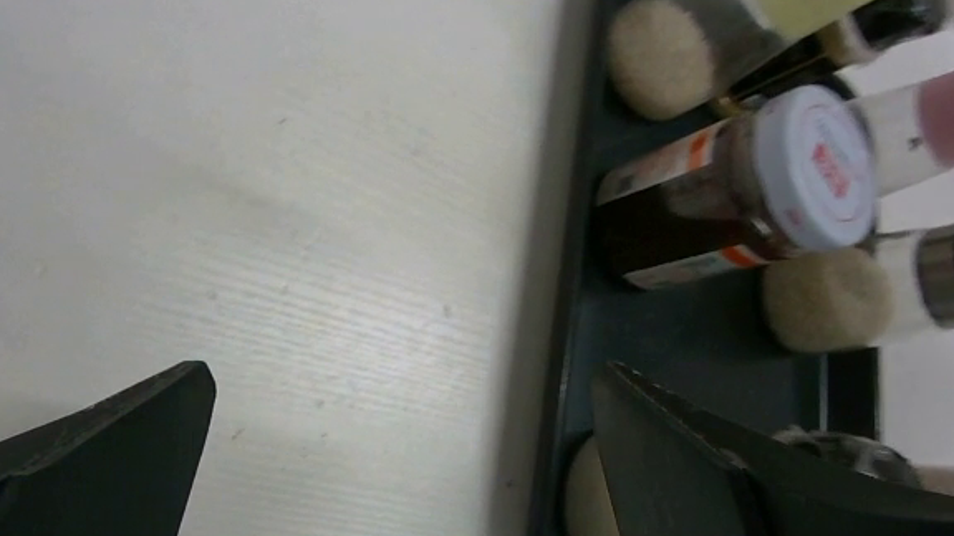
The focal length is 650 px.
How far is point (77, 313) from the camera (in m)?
0.189
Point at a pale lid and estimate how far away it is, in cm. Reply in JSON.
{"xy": [815, 167], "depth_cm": 22.8}
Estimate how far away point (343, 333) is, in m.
0.231
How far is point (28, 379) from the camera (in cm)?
18.0
